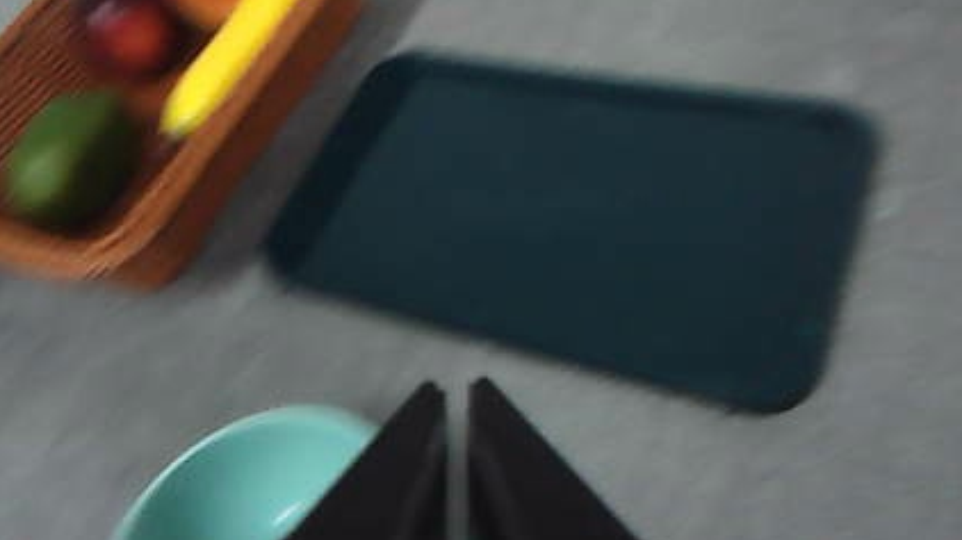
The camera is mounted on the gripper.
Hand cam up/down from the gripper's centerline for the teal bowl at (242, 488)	Down.
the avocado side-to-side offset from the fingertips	19.1 cm to the left.
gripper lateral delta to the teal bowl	8.1 cm to the left.
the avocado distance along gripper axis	38.1 cm.
